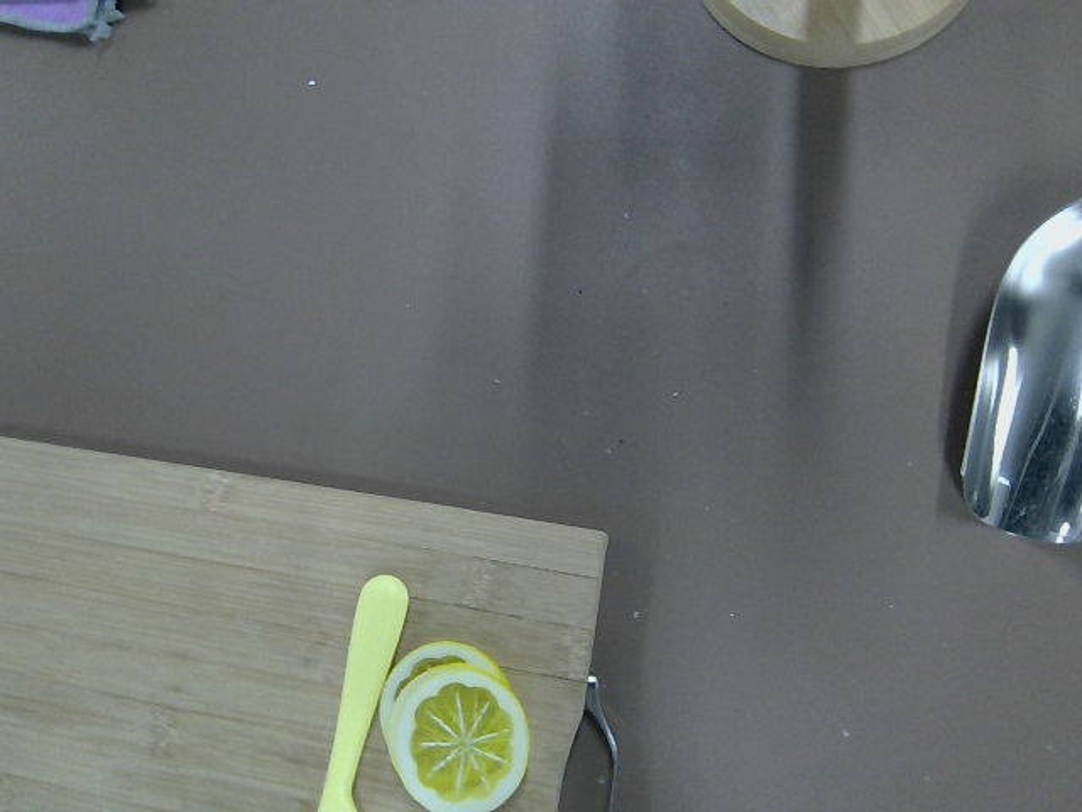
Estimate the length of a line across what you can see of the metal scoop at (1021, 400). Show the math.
Physical size ≈ 12.3 cm
Edge pixels: (1021, 246), (1021, 535)
Size in the image = 535 - 246 = 289 px
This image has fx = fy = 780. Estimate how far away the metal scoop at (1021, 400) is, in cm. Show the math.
Depth = focal length × physical size / size in the image = 780 × 12.3 / 289 = 33.2 cm
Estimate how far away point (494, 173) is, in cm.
39.6
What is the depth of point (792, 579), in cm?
35.4
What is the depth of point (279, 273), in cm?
40.0
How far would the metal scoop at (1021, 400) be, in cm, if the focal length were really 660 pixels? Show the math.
Depth = focal length × physical size / size in the image = 660 × 12.3 / 289 = 28.1 cm
